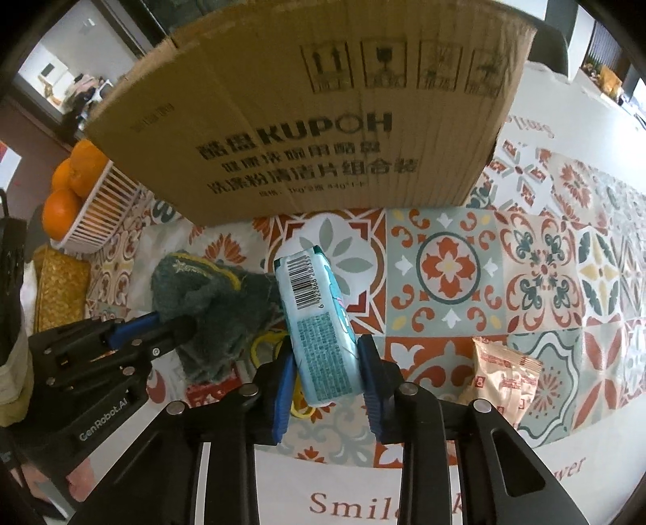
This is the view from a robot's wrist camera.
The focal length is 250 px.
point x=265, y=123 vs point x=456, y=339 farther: Point x=456, y=339
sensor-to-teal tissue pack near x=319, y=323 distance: 0.106 m
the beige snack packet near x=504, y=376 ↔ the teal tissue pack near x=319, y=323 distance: 0.122 m
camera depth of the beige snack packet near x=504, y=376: 0.117 m
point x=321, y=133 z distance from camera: 0.106 m
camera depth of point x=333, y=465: 0.145 m
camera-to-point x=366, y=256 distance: 0.178 m
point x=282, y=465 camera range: 0.151 m
